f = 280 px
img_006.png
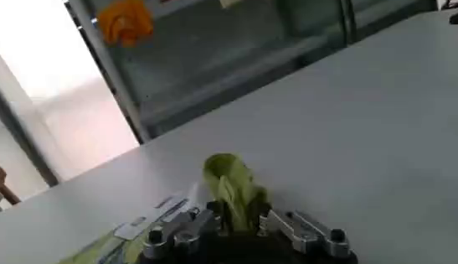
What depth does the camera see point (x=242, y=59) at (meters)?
1.44 m
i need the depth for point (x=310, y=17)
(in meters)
1.55 m
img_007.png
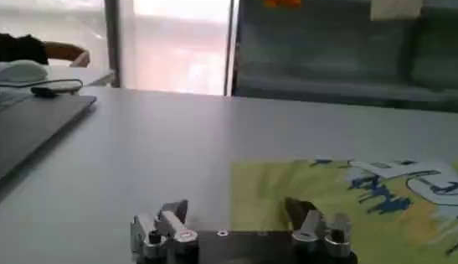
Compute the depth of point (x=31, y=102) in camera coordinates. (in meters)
0.42 m
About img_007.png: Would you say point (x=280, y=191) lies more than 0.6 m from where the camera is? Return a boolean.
false
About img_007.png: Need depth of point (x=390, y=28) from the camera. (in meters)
1.45 m
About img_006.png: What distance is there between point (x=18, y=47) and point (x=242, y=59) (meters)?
1.20 m
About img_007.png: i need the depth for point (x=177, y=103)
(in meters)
0.53 m
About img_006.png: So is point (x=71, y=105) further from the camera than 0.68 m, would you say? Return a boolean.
true
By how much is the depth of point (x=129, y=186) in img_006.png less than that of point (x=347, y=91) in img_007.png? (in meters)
0.74 m
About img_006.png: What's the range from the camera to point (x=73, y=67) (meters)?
1.52 m
